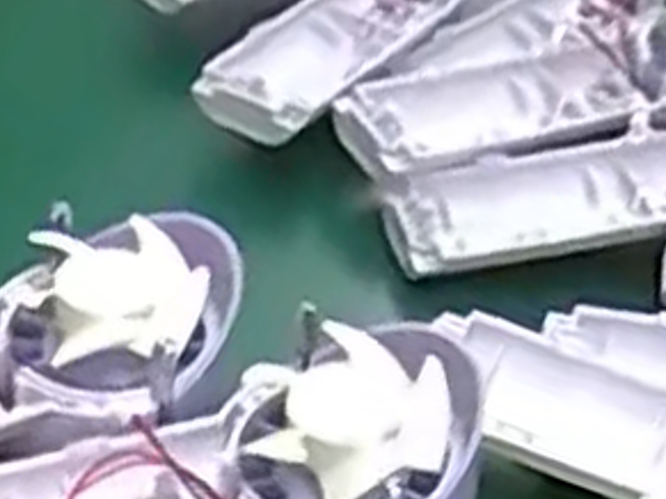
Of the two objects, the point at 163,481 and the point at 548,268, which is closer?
the point at 163,481

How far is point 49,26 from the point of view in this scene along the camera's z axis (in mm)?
606

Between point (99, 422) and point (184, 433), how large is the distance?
0.020 meters

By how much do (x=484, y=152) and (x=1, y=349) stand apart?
177 mm

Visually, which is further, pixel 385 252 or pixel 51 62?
pixel 51 62

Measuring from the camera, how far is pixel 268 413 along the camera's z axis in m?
0.378

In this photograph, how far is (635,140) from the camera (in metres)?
0.517

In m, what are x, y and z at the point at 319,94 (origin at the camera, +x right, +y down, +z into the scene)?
(-0.004, -0.049, 0.510)

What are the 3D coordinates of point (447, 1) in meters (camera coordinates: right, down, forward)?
(0.041, -0.088, 0.574)

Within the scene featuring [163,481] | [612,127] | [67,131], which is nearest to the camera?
[163,481]

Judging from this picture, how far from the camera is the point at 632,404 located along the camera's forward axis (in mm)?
414

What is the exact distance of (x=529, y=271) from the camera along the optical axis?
0.477 m

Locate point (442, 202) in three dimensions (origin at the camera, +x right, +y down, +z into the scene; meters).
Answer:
(0.034, -0.014, 0.494)

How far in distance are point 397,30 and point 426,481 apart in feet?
0.815

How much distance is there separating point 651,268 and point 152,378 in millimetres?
162

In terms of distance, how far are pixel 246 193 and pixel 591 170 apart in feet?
0.373

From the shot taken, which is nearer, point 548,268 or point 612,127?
point 548,268

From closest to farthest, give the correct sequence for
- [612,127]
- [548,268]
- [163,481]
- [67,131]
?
[163,481]
[548,268]
[612,127]
[67,131]

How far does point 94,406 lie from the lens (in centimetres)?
38.3

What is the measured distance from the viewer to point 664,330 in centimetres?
45.2

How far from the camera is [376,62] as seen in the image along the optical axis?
1.800ft

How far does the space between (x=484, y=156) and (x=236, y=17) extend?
0.121 meters

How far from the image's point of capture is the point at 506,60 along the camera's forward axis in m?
0.557
